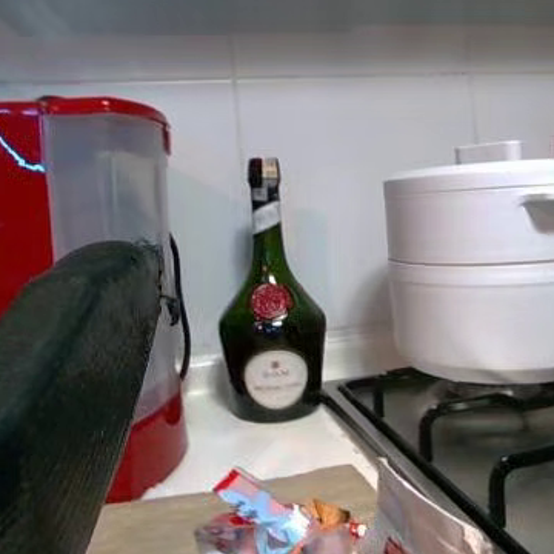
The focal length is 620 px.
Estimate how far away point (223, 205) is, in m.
0.66
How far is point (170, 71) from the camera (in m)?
0.66
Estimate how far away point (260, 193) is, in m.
0.59
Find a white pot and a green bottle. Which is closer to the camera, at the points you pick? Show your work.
White pot: pixel (511, 257), depth ≈ 46.8 cm
Green bottle: pixel (271, 333), depth ≈ 55.1 cm
Comparison: 46.8 < 55.1
Closer to the camera: white pot
